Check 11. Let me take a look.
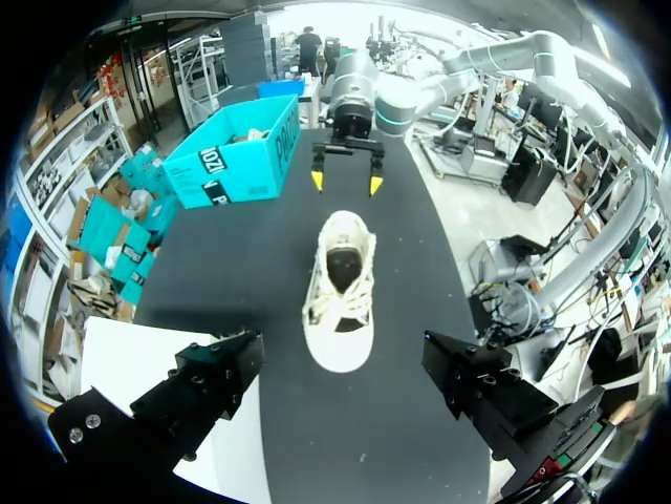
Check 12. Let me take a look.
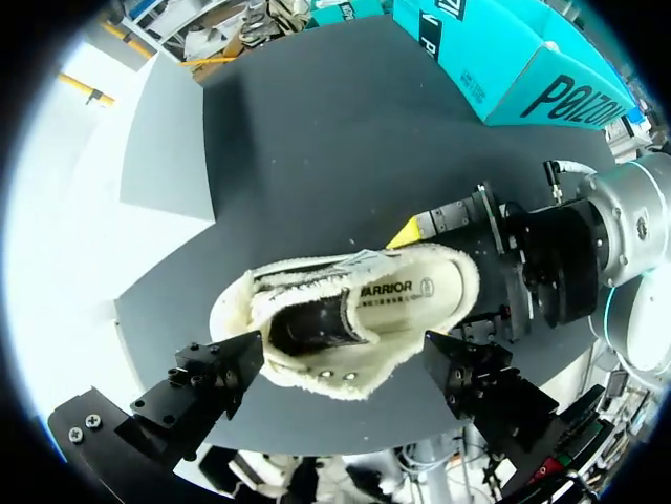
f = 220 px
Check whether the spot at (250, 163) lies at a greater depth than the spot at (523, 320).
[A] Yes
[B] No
A
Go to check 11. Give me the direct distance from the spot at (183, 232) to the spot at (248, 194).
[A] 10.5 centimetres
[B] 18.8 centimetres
B
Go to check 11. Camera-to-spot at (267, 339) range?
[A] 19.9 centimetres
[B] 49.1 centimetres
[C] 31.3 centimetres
C
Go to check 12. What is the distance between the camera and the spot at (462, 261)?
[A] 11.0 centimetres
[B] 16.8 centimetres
B
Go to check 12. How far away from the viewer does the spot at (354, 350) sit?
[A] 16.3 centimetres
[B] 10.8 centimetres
A
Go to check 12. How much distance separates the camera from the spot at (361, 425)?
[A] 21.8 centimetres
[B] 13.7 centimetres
A
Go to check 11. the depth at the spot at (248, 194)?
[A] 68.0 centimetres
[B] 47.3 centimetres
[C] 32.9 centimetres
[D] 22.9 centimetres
B
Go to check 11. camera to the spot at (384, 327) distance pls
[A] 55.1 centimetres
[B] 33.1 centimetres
B
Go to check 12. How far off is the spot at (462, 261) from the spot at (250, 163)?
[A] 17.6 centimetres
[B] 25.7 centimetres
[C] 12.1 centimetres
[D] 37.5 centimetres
B
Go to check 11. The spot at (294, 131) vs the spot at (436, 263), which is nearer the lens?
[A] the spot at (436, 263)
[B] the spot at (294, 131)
A
